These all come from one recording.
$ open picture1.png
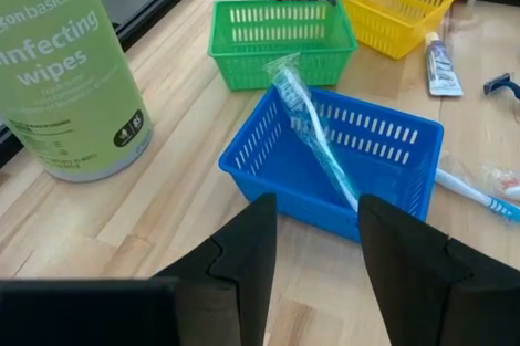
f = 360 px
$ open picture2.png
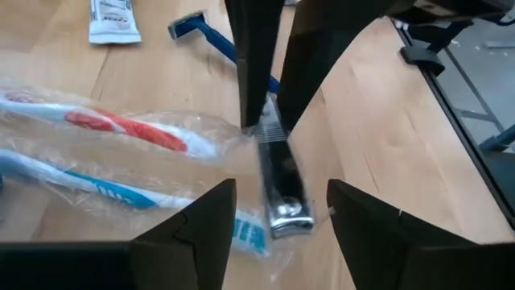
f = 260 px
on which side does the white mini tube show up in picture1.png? right
